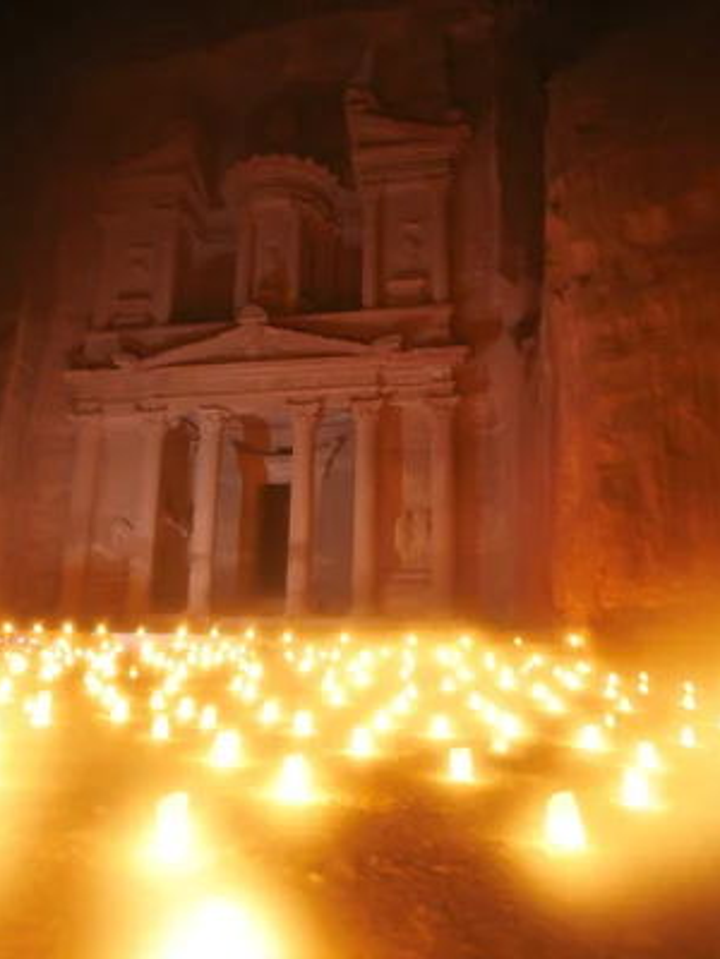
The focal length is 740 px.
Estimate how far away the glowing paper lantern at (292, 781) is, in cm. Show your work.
Opposite edges: (294, 753), (294, 802)
Actual size ≈ 28.4 cm
Size in the image = 802 − 753 = 49 px
Depth = focal length × actual size / size in the image = 740 × 28.4 / 49 = 428.9 cm
